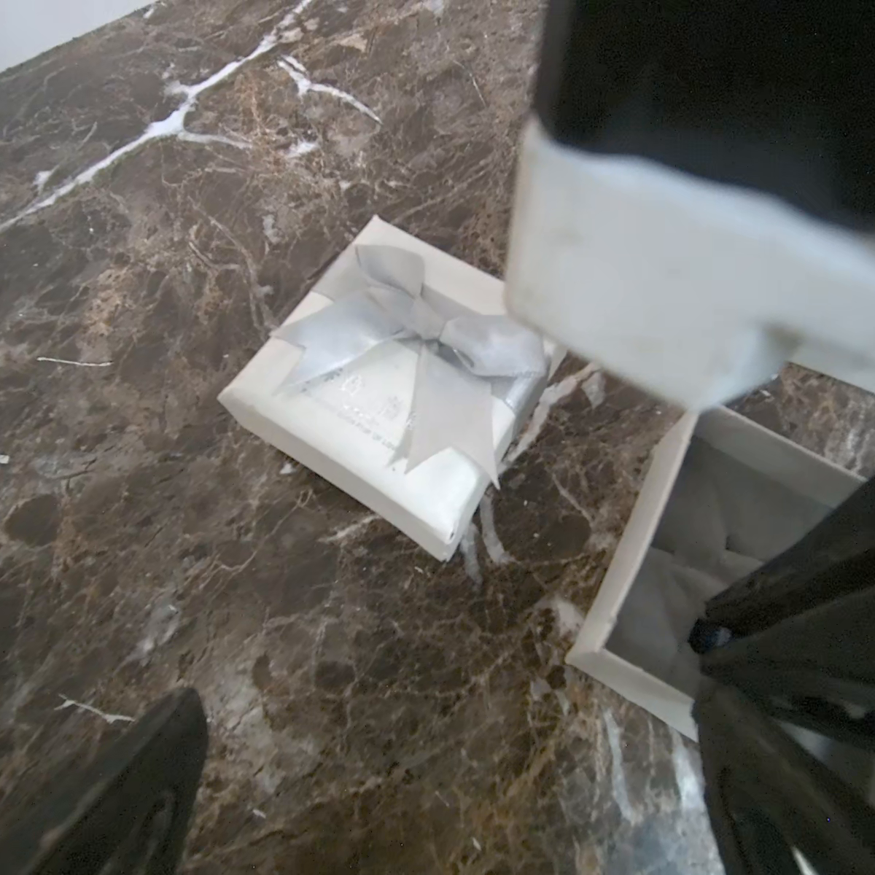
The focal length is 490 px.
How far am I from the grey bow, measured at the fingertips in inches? 3.0 inches
